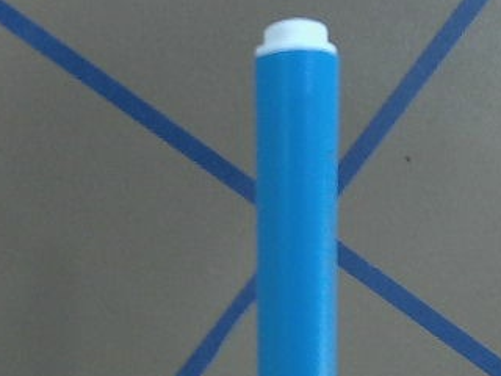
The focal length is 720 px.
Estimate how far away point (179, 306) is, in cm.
35.6
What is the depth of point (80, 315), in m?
0.355
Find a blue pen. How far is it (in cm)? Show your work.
Position in the image: (296, 57)
Endpoints: (259, 321), (335, 321)
Apparent size = 335 - 259 = 76 px
True size ≈ 1.4 cm
Distance = focal length × true size / apparent size = 720 × 1.4 / 76 = 13.3 cm
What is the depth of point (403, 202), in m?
0.356
